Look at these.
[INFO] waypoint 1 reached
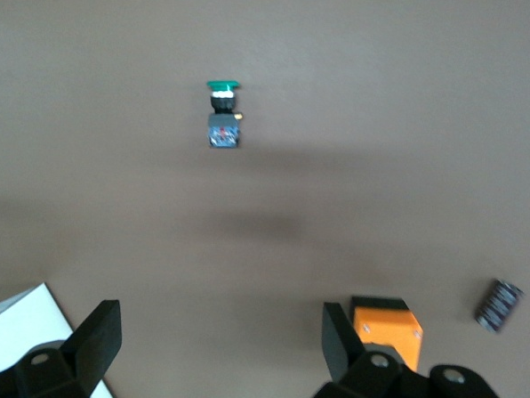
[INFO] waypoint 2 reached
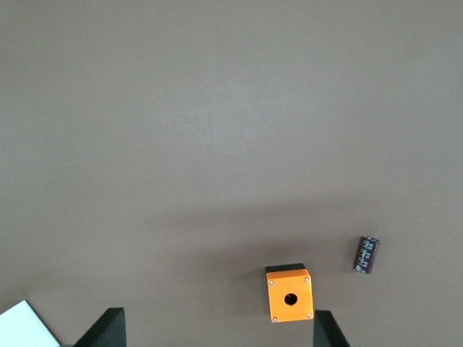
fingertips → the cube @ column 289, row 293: 39.1 cm
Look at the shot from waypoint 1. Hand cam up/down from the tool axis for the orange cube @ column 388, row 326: down
